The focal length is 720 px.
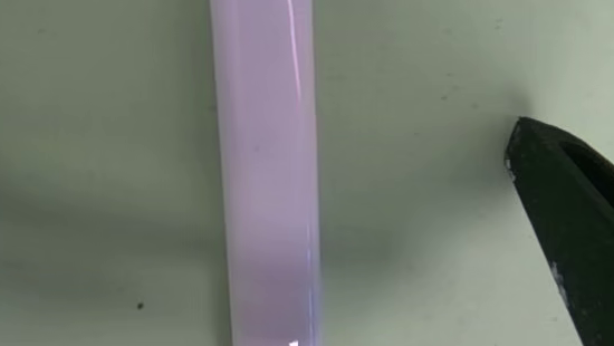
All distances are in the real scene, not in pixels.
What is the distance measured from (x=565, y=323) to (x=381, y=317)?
32 millimetres

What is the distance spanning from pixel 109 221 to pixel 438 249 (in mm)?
55

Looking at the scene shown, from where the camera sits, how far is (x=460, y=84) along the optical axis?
0.389ft

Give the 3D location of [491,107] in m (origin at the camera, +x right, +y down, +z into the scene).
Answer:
(0.028, -0.010, 0.121)

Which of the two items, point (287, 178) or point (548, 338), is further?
point (548, 338)

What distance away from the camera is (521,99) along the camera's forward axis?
0.121 metres

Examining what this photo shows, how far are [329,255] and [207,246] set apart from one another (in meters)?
0.021

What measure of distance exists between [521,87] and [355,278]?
0.134 ft

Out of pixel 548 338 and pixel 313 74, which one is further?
pixel 548 338

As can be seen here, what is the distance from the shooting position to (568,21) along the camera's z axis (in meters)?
0.118

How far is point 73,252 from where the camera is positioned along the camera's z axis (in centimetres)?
11.8

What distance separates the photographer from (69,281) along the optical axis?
0.119 meters

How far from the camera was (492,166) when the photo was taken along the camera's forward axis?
12.4cm

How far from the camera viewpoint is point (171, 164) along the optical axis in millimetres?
116

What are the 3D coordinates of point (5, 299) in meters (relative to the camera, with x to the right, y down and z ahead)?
(-0.052, 0.022, 0.119)

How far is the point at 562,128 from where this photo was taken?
119mm

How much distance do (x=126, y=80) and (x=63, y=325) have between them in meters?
0.045

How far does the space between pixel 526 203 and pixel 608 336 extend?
2.7 cm

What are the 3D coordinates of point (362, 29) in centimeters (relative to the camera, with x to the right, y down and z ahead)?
(0.8, -2.2, 11.4)

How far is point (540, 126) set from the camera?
11.7 centimetres
